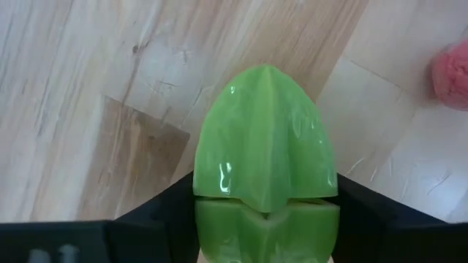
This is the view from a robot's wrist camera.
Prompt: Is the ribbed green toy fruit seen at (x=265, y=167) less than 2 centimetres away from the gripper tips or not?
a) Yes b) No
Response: b

